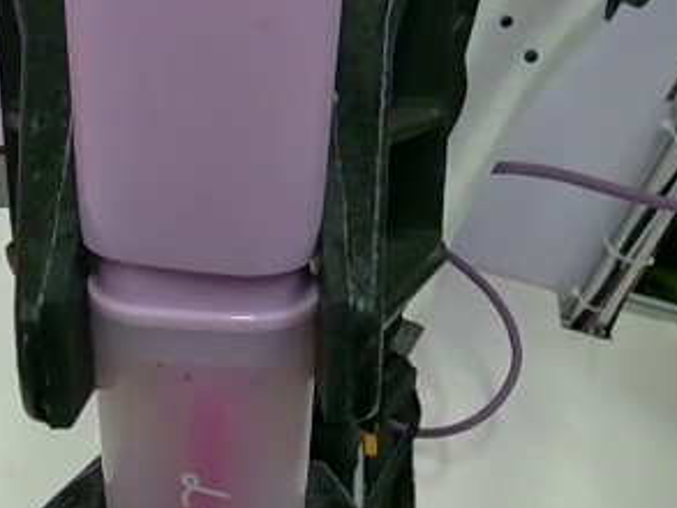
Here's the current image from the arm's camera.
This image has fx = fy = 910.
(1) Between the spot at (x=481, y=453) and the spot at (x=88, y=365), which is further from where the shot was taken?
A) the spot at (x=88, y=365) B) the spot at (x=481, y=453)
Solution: B
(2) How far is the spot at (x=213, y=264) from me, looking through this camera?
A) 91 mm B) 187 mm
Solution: A
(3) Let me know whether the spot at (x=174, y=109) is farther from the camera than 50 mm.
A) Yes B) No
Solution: A
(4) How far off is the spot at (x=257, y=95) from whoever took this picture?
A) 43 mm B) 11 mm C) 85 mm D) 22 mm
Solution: C
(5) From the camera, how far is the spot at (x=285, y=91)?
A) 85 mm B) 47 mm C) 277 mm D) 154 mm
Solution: A
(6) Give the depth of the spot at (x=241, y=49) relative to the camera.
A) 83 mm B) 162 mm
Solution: A
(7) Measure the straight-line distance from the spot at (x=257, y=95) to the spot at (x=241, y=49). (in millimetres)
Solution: 4 mm
